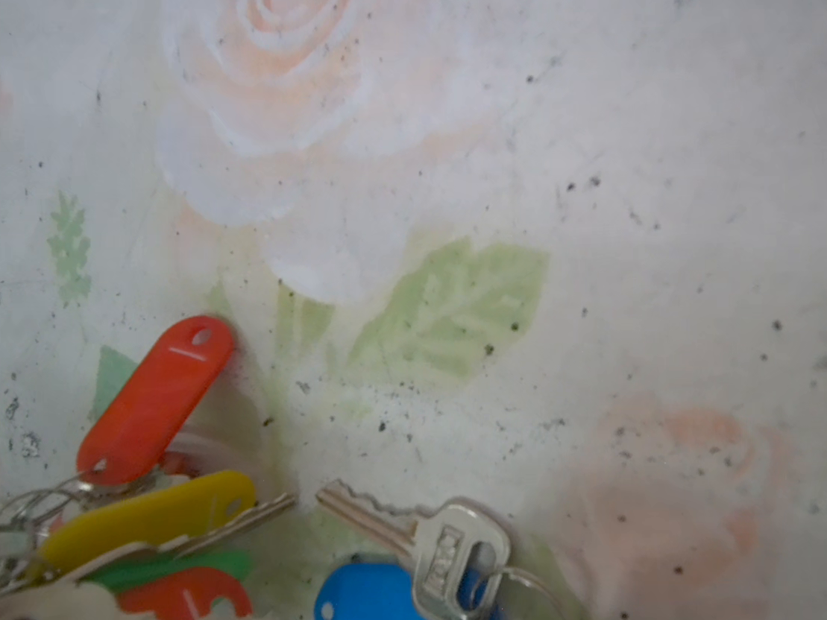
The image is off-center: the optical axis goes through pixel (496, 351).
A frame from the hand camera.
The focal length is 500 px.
If the camera's axes are x right, y down, z forward, what are the coordinates of the red tag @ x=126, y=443 relative to the camera, in millimeters?
-91, 13, 126

